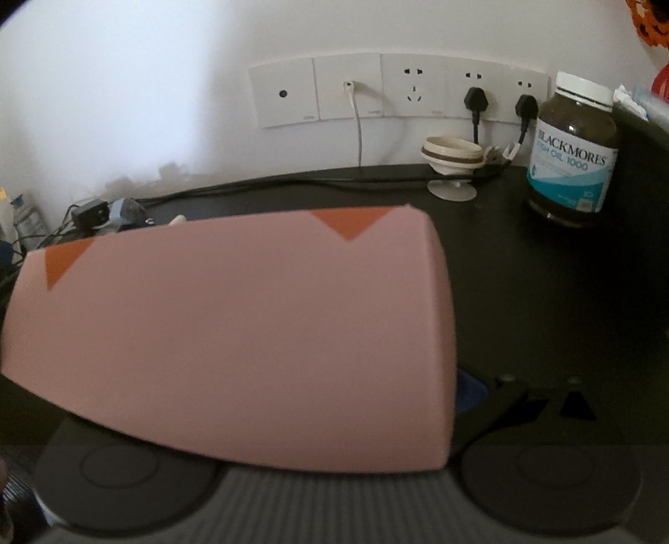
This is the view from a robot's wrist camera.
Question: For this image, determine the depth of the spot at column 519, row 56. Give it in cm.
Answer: 28.3 cm

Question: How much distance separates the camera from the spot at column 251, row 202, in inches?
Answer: 14.0 in

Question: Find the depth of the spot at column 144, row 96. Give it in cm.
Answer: 32.5 cm

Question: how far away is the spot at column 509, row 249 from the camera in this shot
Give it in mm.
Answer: 248 mm

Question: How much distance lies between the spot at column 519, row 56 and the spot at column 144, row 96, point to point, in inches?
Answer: 21.1 in

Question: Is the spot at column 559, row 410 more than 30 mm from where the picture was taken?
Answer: Yes

